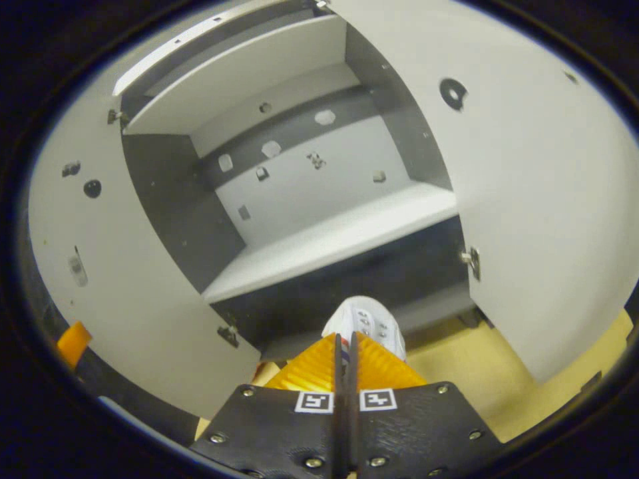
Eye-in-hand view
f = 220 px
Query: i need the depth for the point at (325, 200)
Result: 47.8 cm
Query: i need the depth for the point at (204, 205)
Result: 44.0 cm
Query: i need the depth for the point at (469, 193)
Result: 20.2 cm
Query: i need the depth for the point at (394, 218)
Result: 29.3 cm
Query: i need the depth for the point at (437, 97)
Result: 15.5 cm
